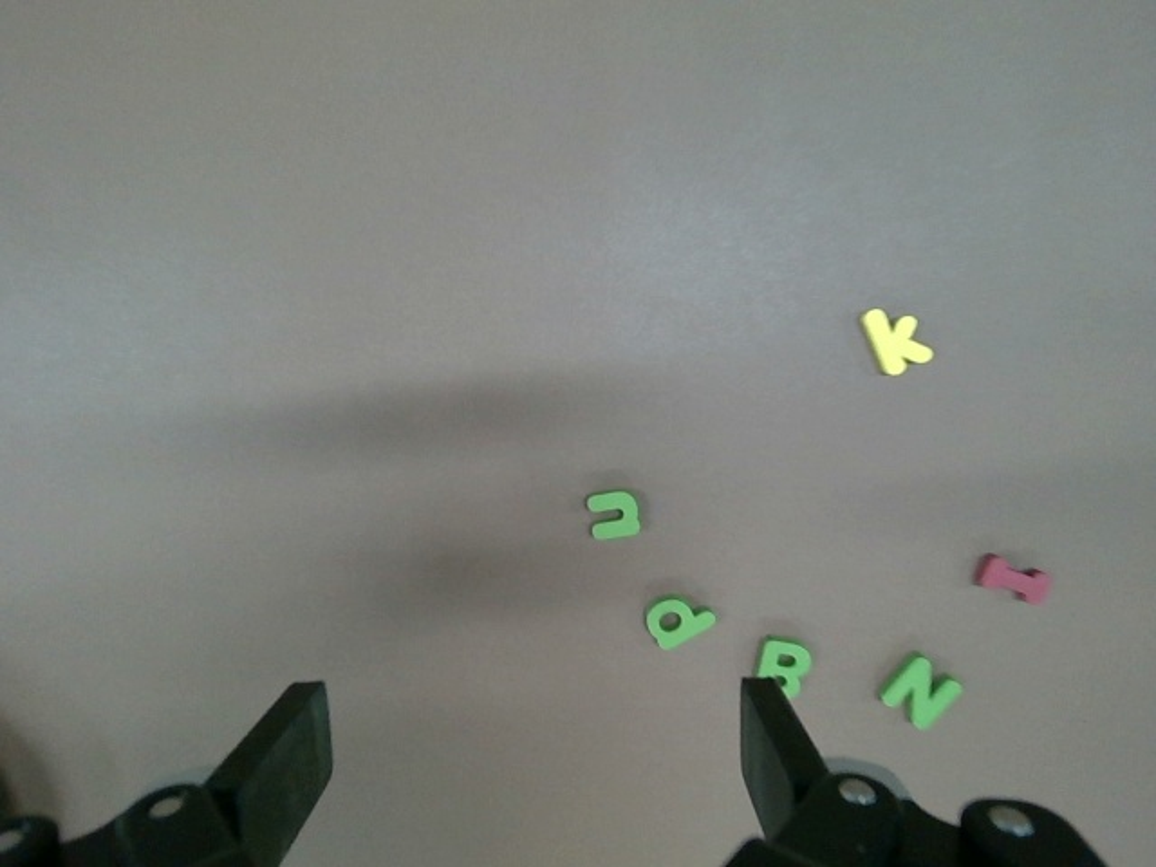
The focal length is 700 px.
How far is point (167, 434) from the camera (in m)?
0.360
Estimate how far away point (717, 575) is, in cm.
36.0
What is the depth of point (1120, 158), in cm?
32.0
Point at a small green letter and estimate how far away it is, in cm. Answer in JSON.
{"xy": [784, 660], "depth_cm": 36.5}
